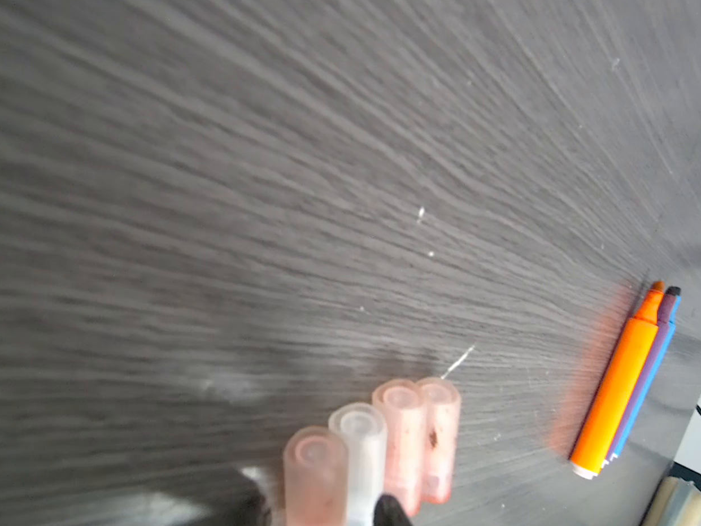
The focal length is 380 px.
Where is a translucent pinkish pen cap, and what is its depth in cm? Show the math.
Position in the image: (314, 454)
Edge pixels: (286, 508), (346, 508)
Size in pixels = 346 - 286 = 60 px
Actual size ≈ 1.4 cm
Distance = focal length · actual size / size in pixels = 380 · 1.4 / 60 = 8.9 cm
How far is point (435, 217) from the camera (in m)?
0.107
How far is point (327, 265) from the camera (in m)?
0.089
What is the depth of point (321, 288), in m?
0.090
